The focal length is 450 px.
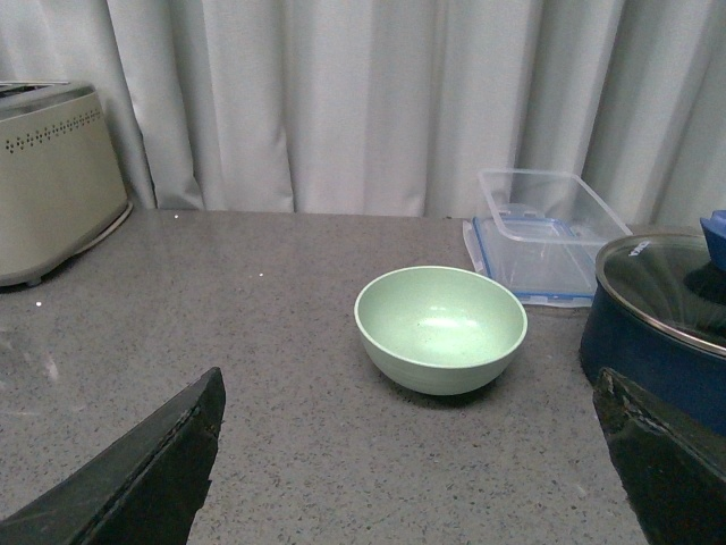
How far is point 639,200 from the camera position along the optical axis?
0.639 m

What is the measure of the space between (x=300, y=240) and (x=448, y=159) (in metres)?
0.240

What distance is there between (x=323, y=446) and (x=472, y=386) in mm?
115

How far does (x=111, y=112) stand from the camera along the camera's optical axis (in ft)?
2.058

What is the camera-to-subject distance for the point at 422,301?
1.381 ft

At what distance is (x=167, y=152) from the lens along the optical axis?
63.6 cm

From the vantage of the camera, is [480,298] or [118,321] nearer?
[480,298]

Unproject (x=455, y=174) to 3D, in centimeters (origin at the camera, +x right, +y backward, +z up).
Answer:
(13.2, -64.7, 14.9)

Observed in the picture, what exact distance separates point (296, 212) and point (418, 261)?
0.229 meters

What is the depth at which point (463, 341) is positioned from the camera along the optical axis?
1.332ft

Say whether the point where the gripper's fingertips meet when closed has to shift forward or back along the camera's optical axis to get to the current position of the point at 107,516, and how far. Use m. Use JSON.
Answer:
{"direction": "back", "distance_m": 0.036}

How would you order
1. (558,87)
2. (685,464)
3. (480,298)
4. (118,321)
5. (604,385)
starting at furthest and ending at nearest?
(558,87) → (118,321) → (480,298) → (604,385) → (685,464)

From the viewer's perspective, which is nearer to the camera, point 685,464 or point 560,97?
point 685,464

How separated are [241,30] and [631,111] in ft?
1.683

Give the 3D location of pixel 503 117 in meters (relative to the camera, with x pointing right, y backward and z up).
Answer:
(0.184, -0.592, 0.211)

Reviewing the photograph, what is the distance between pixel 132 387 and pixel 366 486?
0.704 feet

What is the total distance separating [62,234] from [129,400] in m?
0.282

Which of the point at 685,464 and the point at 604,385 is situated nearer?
the point at 685,464

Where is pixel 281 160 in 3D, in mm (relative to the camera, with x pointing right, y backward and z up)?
(-117, -647, 169)

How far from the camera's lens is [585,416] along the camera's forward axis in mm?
342

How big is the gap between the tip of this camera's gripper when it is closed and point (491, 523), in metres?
0.221

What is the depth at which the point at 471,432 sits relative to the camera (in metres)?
0.329

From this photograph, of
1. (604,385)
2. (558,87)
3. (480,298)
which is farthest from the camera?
(558,87)

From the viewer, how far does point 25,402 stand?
36.1cm

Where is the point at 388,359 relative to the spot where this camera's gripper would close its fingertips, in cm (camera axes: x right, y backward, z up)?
(1.0, -22.4, -3.6)

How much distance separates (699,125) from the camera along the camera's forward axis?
1.964ft

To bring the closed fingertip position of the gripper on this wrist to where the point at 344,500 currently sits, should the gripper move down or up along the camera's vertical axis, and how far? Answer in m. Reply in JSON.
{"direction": "down", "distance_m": 0.117}
